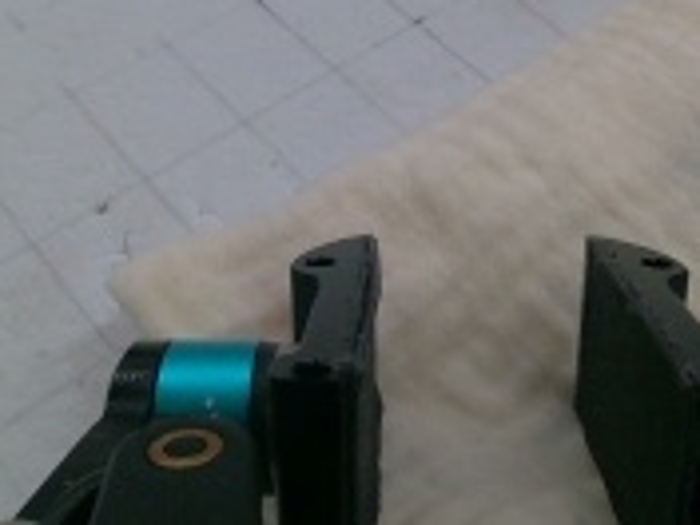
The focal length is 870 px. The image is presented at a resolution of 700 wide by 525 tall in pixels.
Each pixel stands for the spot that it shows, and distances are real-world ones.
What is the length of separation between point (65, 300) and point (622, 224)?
8.2 centimetres

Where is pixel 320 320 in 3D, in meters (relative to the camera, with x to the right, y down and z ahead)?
(-0.003, 0.005, 0.080)

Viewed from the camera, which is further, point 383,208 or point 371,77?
point 371,77

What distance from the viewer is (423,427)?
0.322 feet

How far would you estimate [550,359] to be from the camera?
0.105 metres

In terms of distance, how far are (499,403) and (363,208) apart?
35 mm

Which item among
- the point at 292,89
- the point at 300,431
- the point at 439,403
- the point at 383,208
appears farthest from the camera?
the point at 292,89

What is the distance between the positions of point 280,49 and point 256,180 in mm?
31

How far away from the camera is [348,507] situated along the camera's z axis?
7.4cm

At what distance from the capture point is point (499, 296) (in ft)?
0.365

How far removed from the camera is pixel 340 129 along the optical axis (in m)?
0.148

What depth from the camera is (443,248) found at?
116 millimetres

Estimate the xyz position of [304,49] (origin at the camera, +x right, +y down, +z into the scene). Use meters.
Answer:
(-0.008, -0.039, 0.159)

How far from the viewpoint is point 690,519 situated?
7.1 cm

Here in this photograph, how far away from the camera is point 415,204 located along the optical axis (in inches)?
4.77

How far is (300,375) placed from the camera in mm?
72

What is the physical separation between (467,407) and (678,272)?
0.028 m

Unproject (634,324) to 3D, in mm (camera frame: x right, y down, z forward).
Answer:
(28, 6, 82)

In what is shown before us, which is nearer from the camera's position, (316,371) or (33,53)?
(316,371)

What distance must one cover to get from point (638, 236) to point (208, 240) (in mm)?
61

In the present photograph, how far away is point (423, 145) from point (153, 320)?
49mm

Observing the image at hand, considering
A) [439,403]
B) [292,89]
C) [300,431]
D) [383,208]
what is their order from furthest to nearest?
[292,89] > [383,208] > [439,403] > [300,431]
